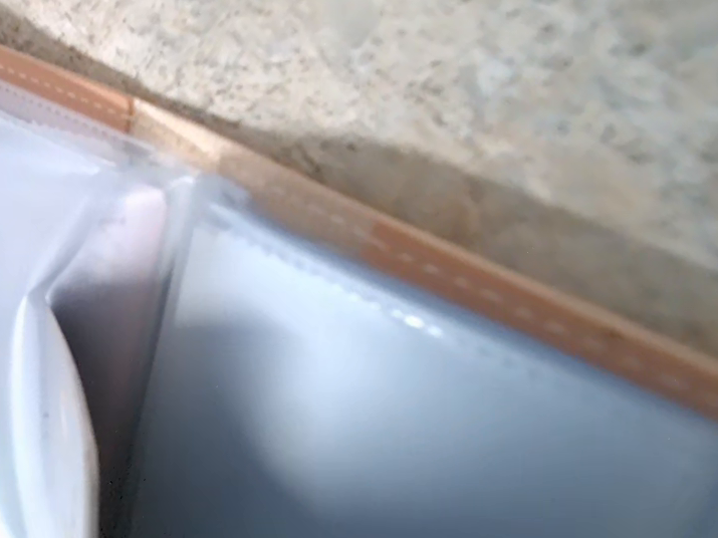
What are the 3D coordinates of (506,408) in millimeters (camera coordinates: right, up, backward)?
(13, -13, -81)

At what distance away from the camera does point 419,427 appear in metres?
0.084

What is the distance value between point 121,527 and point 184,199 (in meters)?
0.053

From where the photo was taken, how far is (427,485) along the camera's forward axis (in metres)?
0.085

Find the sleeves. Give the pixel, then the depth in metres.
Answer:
[464, 472], 0.083 metres

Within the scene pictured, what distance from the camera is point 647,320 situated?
80mm

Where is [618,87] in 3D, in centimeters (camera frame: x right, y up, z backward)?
(2.2, 1.6, -7.7)

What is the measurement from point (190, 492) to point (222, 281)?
31mm

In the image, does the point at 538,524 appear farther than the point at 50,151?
No

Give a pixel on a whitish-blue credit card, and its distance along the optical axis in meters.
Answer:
(77, 527), 0.098 meters

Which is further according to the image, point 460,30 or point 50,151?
point 50,151

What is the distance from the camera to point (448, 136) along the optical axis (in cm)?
8.4

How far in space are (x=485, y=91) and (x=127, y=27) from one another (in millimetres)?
54

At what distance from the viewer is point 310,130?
0.298 ft

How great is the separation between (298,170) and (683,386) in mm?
44

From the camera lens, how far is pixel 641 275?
0.079 meters

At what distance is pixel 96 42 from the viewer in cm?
10.4

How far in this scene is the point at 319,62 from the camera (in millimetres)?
89
